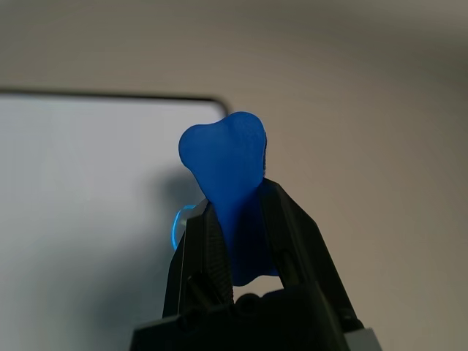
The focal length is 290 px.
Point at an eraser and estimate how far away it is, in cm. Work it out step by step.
Pixel: (232, 169)
Endpoints: (215, 123), (264, 274)
Size in the image = sqrt((264 - 215)^2 + (274 - 123)^2) = 159 px
Real size ≈ 7.6 cm
Depth = focal length * real size / size in the image = 290 * 7.6 / 159 = 13.9 cm
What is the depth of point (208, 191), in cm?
13.4
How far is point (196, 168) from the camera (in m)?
0.134
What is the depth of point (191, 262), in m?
0.098
